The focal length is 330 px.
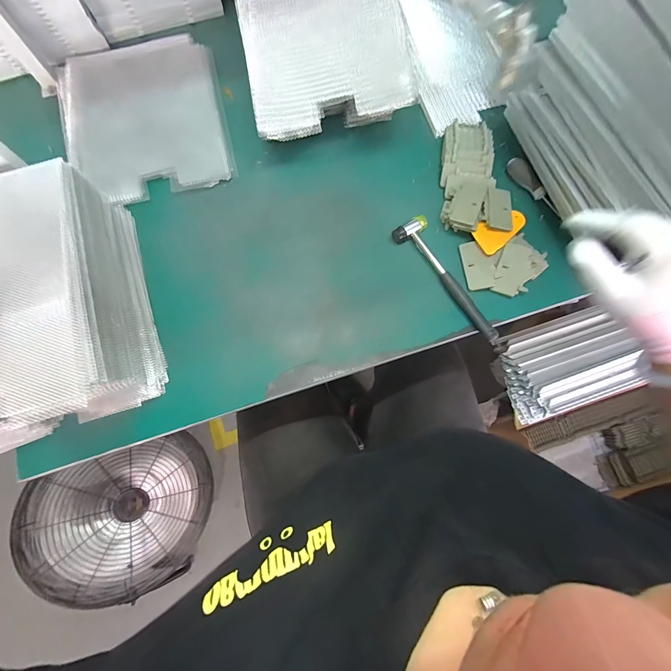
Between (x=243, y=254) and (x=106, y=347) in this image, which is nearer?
(x=106, y=347)

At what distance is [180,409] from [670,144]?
0.713 metres

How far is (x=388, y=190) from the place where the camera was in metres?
0.597

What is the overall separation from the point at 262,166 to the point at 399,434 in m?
0.566

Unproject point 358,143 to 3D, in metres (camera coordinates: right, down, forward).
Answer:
(0.045, -0.367, 0.623)

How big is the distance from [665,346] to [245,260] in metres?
0.552

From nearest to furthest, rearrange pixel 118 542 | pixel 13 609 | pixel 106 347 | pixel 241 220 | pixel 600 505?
pixel 600 505, pixel 106 347, pixel 241 220, pixel 118 542, pixel 13 609

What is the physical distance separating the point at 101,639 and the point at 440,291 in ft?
6.056

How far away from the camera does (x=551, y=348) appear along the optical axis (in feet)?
2.055

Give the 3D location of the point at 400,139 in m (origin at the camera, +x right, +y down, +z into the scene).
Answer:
(0.124, -0.377, 0.625)

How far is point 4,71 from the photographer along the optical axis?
2.103 feet

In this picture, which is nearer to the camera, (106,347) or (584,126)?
(106,347)

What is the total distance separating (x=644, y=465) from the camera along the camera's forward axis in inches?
35.08

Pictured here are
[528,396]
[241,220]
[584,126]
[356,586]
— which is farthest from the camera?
[528,396]

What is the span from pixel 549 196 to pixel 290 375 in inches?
20.95

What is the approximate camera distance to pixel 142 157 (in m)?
0.600

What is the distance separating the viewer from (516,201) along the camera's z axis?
0.579m

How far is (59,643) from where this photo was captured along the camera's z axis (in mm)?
1267

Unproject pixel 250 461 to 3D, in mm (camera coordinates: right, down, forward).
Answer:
(-170, 251, 648)

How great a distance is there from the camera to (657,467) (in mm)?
870

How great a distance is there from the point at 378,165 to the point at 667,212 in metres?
0.424

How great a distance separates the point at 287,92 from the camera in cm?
52.5

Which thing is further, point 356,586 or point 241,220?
point 241,220
